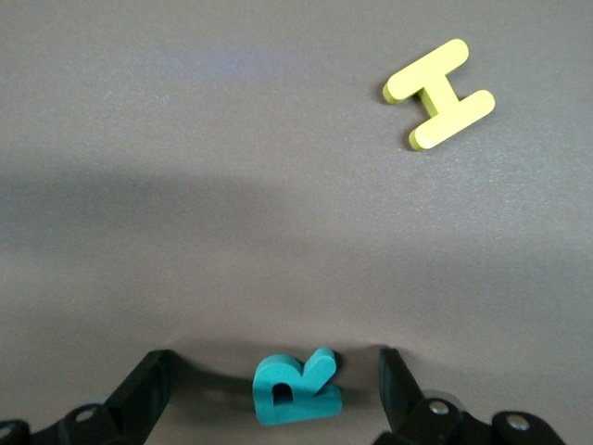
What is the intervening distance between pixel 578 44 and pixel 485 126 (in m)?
0.046

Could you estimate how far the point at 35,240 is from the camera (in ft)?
0.454

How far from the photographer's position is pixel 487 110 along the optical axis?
12.9cm

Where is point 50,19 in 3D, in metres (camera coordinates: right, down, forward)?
(-0.091, -0.075, 0.131)

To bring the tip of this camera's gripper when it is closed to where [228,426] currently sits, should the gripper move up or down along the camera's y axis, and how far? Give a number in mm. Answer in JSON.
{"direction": "down", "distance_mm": 24}

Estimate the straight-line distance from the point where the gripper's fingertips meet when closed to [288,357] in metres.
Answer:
0.023

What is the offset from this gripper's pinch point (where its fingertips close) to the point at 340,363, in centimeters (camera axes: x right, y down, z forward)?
(2.8, -0.3, -1.8)

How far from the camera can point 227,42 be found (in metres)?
0.133

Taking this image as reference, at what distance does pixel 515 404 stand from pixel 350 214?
0.107 m

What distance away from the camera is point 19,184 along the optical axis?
13.6 cm

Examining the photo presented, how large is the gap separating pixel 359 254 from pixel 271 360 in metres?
0.054

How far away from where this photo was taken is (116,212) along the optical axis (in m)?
0.138

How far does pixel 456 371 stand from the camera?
0.481 feet

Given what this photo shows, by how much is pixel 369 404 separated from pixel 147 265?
10.6 centimetres

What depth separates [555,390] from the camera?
0.148 m

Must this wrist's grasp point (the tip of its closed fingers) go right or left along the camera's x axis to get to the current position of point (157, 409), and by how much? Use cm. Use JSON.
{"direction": "left", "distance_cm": 4.3}

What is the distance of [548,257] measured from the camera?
0.469ft

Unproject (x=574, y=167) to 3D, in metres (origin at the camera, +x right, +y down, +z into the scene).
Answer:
(0.109, -0.022, 0.140)

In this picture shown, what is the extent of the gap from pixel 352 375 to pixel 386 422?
26 mm

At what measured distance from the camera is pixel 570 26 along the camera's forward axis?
0.135 metres

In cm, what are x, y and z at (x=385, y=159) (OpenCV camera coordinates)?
(3.4, -2.5, 13.8)

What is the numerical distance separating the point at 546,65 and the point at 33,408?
0.800 ft
